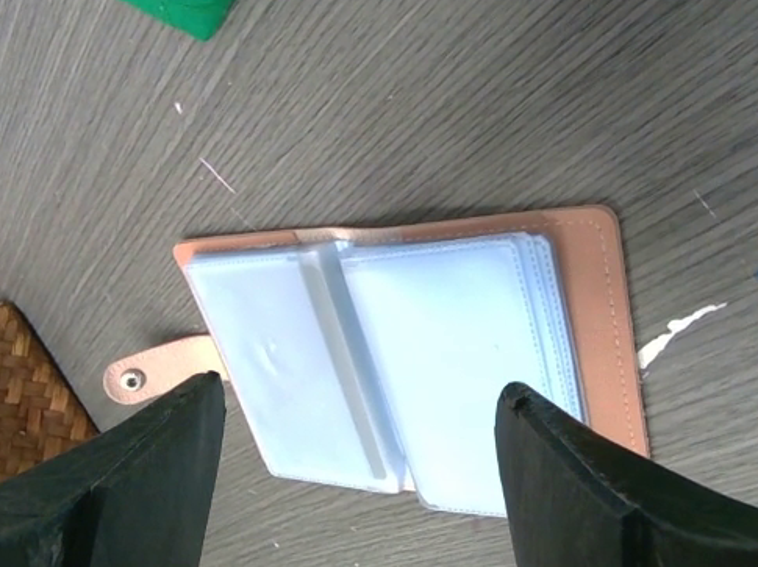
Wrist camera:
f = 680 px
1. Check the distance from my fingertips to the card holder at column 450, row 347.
5.3 centimeters
